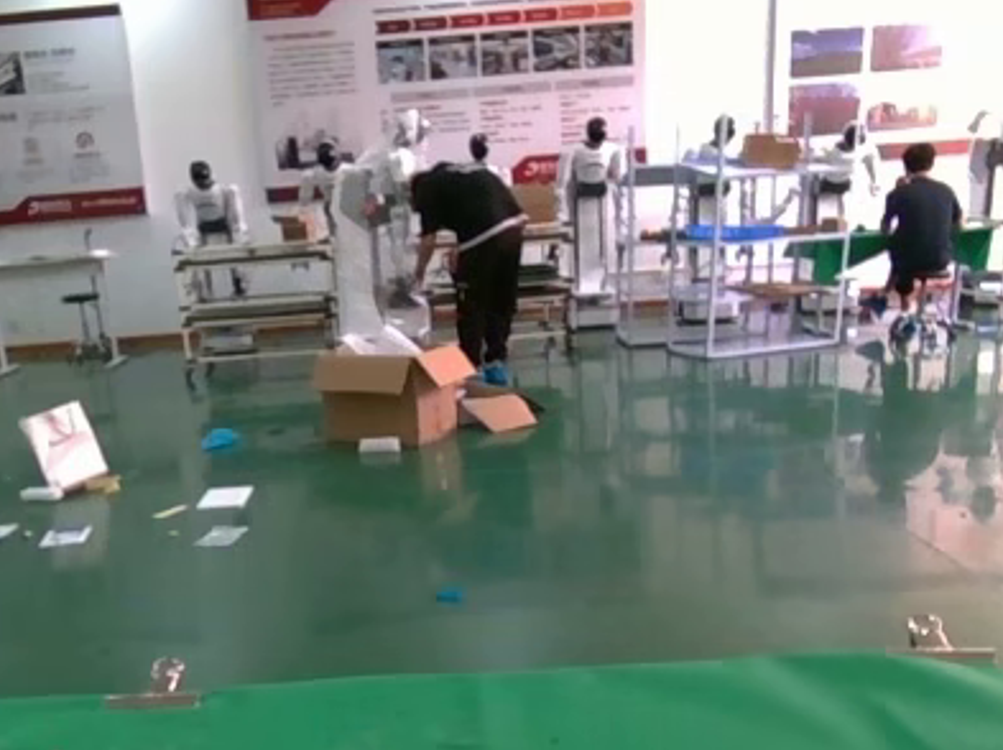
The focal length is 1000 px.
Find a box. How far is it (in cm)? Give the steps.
Position in the image: (376, 394)
Edge pixels: (323, 398), (455, 394)
Size in pixels = √((455 - 323)² + (398 - 394)²) = 132 px
True size ≈ 62.4 cm
Depth = focal length · true size / size in pixels = 1000 · 62.4 / 132 = 472.7 cm
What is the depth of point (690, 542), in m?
3.324
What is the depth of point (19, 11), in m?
5.758
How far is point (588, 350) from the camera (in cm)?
673.7
